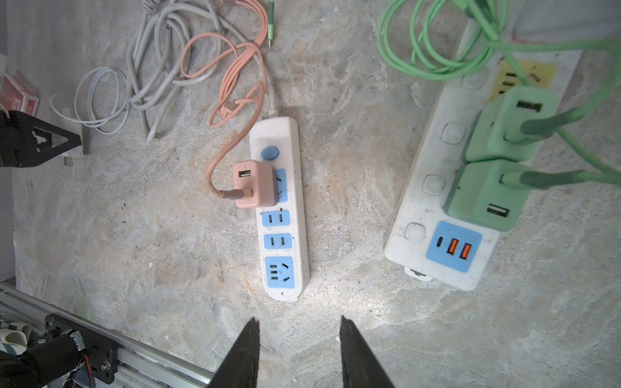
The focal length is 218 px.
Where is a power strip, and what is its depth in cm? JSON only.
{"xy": [285, 216], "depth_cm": 24.3}
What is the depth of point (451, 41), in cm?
20.9
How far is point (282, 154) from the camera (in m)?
0.241
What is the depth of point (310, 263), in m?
0.267
